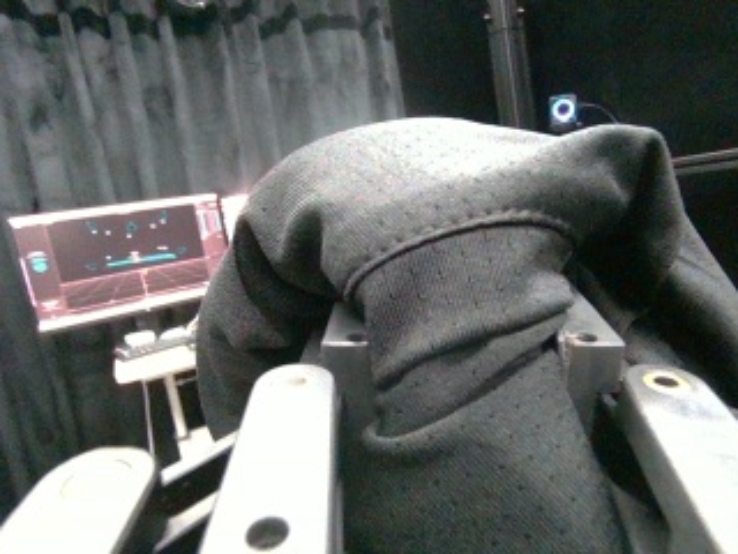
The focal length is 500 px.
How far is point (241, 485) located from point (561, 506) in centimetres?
4.2

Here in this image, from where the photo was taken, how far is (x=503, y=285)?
7.9cm

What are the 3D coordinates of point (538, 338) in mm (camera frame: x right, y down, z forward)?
(26, 10, 76)

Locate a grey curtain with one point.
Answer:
[86, 105]

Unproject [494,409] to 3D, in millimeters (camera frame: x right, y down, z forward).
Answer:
(18, 19, 72)

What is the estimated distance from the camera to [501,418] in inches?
2.81

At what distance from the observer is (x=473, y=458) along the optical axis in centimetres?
7.0

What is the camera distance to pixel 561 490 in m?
0.07

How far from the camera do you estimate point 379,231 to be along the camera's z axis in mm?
82

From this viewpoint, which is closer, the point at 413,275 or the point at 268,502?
the point at 268,502

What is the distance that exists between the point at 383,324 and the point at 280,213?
0.101ft

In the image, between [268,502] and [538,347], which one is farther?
[538,347]

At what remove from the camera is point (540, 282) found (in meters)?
0.08

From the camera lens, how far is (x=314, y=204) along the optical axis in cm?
8.8

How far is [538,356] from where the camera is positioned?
0.08 meters

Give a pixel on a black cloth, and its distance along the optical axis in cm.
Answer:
[467,264], 7.9 cm

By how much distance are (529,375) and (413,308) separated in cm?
2.1

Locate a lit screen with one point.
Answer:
(111, 257)
